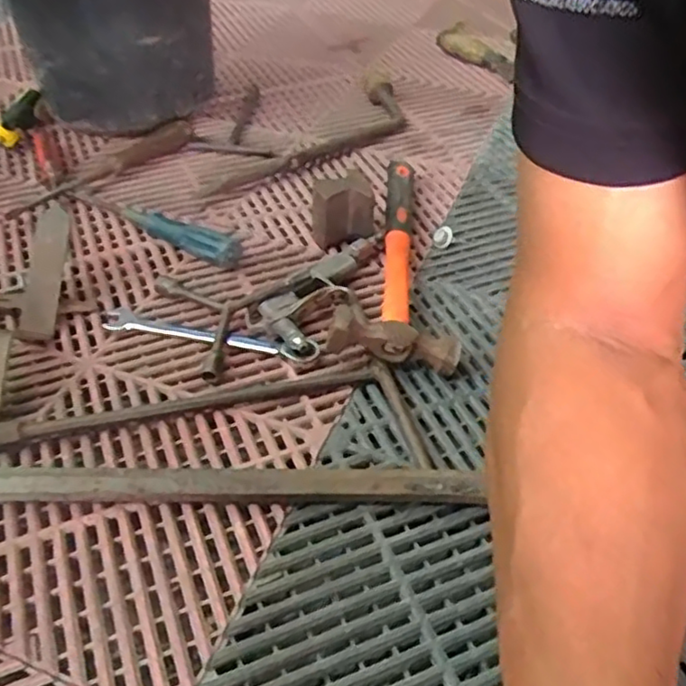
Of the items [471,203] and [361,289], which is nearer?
[361,289]

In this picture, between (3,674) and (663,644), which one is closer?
(663,644)

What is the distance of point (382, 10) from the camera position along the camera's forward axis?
1.142m

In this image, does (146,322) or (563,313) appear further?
(146,322)

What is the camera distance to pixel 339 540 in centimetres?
42.4

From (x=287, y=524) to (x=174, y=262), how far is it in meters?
0.300

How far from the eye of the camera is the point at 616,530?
244 mm

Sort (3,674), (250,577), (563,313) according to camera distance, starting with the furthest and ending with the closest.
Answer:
(250,577), (3,674), (563,313)

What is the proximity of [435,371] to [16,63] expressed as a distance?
0.968 metres

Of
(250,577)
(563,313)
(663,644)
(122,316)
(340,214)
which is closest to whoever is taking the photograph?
(663,644)

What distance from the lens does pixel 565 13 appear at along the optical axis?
220mm

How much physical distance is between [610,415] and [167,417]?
0.327 metres

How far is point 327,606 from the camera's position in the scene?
39.4cm

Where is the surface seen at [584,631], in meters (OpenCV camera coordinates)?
(0.082, 0.098, 0.234)

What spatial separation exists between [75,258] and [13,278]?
0.181 feet

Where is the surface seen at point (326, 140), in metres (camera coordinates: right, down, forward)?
(-0.019, -0.231, 0.789)

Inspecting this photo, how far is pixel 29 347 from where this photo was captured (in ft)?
1.789

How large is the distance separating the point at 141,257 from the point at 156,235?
2.9cm

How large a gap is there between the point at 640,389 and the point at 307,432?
262 millimetres

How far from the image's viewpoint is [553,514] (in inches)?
9.85

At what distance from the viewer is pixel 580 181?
23.7cm

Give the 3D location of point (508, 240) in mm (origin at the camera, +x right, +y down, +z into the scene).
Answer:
(159, -98, 664)

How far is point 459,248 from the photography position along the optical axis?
646mm
